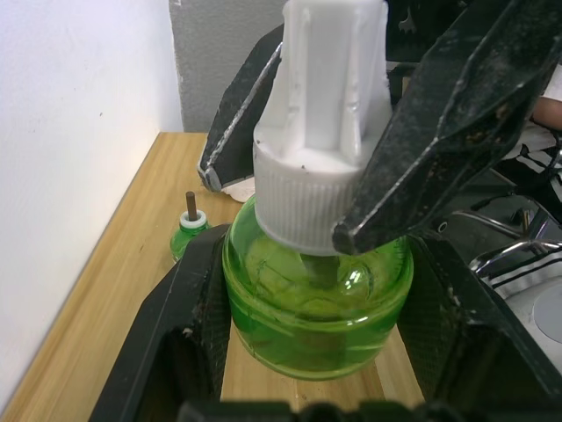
measured depth of the new liquid bottle at (315, 303) (metres)	0.064
the spot at pixel (399, 123) range from camera (metres)	0.061
the spot at pixel (147, 186) z-depth (metres)	0.438
camera range to the spot at pixel (76, 306) (metres)	0.288
more remote of the spot at pixel (287, 336) and the spot at pixel (124, 236)	spot at pixel (124, 236)
